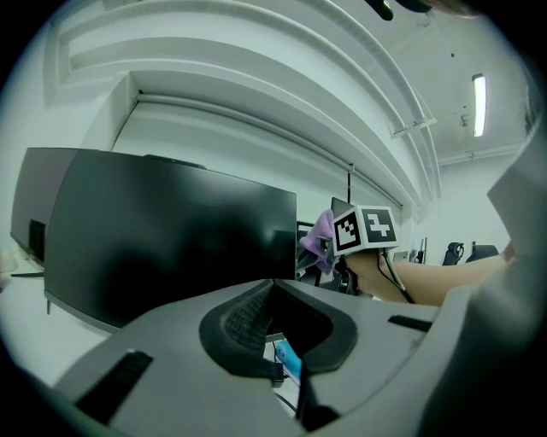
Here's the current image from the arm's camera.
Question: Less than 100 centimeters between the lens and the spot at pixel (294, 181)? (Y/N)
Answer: Y

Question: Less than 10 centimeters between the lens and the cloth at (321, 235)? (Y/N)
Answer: N

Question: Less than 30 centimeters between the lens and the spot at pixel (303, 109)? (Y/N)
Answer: N

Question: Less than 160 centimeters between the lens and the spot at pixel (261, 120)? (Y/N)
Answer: Y

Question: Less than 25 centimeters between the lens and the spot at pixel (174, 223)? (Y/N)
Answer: Y

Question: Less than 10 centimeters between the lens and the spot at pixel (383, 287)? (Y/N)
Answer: N

